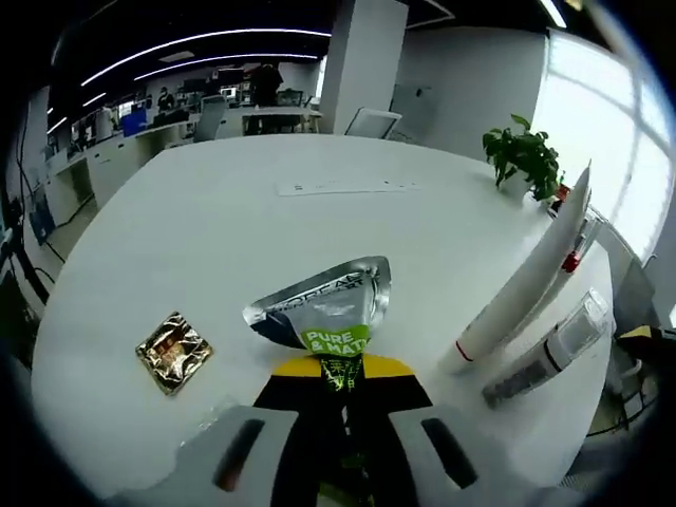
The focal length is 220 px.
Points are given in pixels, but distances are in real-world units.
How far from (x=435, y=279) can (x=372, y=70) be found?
285.9 centimetres

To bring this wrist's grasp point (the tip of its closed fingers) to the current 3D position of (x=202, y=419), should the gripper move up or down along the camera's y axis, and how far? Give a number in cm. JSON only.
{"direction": "down", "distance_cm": 7.2}

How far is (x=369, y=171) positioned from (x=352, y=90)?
236.5 cm

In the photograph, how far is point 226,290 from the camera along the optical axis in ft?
0.66

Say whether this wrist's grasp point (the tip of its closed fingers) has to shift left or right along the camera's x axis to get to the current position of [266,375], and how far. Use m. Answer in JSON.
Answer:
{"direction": "left", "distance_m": 0.056}

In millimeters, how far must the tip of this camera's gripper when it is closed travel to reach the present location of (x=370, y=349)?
67

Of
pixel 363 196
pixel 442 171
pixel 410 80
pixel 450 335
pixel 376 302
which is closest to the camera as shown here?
pixel 376 302

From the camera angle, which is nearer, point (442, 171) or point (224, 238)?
point (224, 238)

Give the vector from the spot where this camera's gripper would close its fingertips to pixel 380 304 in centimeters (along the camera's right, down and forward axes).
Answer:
(2.6, -1.8, 0.9)

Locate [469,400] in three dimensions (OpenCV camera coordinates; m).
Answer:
(0.110, 0.129, 0.139)

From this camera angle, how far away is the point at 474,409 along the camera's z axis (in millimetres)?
132

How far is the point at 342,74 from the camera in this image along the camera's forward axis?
1962mm

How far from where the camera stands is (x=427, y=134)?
2648 mm

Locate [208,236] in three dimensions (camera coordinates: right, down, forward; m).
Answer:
(-0.180, -0.022, 0.261)

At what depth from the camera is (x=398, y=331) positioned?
194 mm

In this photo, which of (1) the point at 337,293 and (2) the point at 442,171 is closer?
(1) the point at 337,293

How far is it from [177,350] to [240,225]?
0.19 meters

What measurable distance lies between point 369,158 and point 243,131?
5.968 ft

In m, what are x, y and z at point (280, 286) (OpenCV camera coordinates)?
(-0.062, 0.034, 0.214)

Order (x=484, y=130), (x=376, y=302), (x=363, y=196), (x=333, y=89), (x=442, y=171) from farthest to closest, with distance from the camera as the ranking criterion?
(x=333, y=89) > (x=484, y=130) > (x=442, y=171) > (x=363, y=196) > (x=376, y=302)

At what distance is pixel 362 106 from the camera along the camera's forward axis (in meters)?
2.33

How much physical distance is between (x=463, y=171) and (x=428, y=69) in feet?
9.16

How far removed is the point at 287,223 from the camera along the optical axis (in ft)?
1.00

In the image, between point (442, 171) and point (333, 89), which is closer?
point (442, 171)

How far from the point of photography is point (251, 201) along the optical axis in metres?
0.34

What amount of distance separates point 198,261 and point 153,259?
0.242 ft

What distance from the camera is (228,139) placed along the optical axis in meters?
0.70
